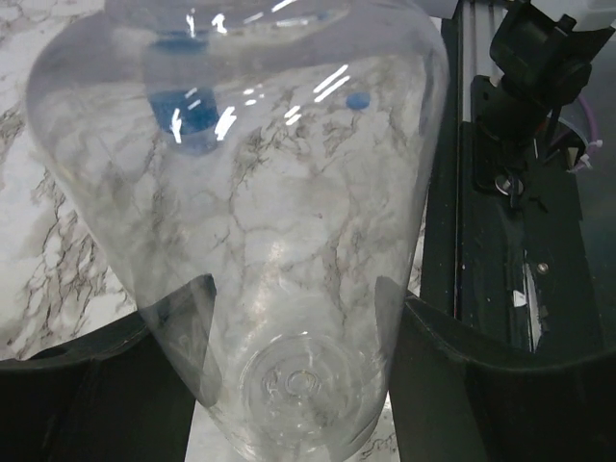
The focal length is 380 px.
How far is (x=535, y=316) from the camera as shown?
331mm

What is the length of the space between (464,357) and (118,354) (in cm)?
6.7

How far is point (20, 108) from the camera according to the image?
430 millimetres

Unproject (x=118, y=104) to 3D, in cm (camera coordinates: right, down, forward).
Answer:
(-19.8, -13.5, 38.5)

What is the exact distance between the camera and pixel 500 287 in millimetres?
348

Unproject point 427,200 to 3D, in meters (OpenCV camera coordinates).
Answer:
(0.125, -0.038, 0.402)

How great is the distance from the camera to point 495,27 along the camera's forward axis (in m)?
0.583

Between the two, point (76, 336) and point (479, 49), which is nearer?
point (76, 336)

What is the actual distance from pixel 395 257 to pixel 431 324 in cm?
27.7

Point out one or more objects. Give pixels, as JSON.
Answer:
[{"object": "bottle", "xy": [261, 213]}]

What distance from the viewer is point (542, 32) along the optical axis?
0.329m

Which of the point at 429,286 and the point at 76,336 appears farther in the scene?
the point at 429,286

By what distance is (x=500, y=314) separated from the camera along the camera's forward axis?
0.334 meters

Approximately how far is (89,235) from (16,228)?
69 mm

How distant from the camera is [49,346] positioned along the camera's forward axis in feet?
0.966

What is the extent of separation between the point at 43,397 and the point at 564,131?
55.8 cm

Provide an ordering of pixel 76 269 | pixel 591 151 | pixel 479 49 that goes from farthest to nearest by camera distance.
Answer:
pixel 479 49, pixel 591 151, pixel 76 269

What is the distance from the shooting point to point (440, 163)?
43.0 centimetres
